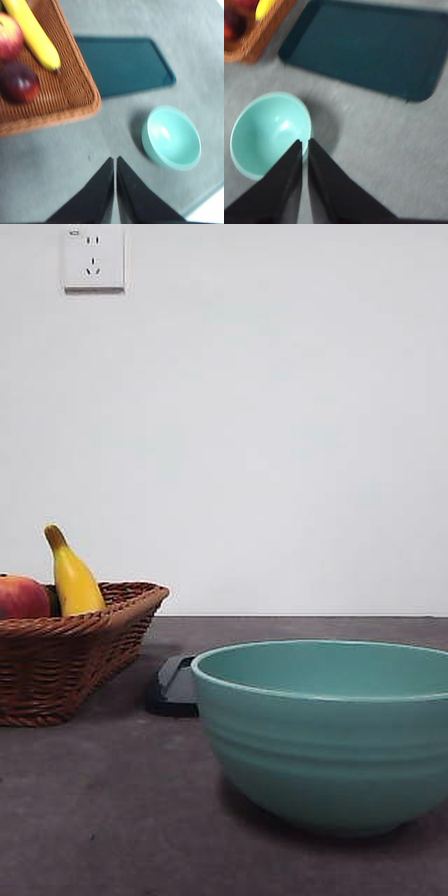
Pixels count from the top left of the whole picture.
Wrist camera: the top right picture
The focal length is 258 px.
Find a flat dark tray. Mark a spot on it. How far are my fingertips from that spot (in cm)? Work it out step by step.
Where the fingertips would meet: pixel (305, 147), depth ≈ 12.3 cm
Flat dark tray: pixel (371, 46), depth ≈ 42.0 cm
Forward = object depth − fingertip depth = 42.0 − 12.3 = 29.7 cm
Right of the fingertips ≈ 10.8 cm
Down from the fingertips ≈ -9.3 cm
Distance = √(forward² + right² + down²) = √(29.7² + 10.8² + (-9.3)²) = 32.9 cm
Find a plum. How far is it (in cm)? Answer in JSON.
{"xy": [227, 23], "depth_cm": 49.7}
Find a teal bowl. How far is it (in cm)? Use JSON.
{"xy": [269, 133], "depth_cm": 39.8}
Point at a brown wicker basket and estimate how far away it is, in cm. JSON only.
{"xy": [245, 47], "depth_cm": 43.9}
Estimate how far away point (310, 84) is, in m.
0.43
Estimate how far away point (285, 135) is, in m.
0.40
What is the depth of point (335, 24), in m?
0.47
